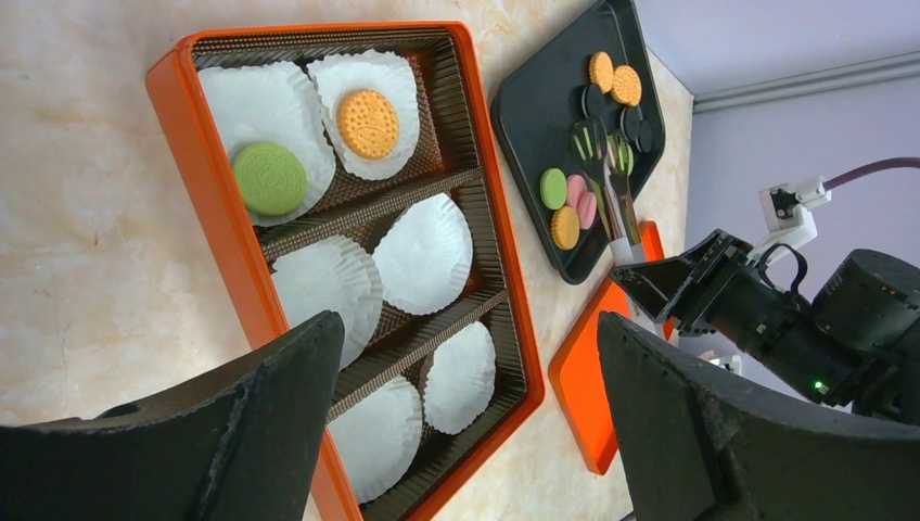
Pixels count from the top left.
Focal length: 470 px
Which is positioned farther from the gripper's fingertips, the orange box at x=174, y=87 or the orange cookie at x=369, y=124?
Answer:
The orange cookie
The orange box at x=174, y=87 is fixed in place; which horizontal direction should the black plastic tray at x=538, y=98 be shifted to reach it?
Answer:
Left
To get the black plastic tray at x=538, y=98 over to the orange cookie, would it have to move closer to the camera or farther from the camera?
Answer:
Closer
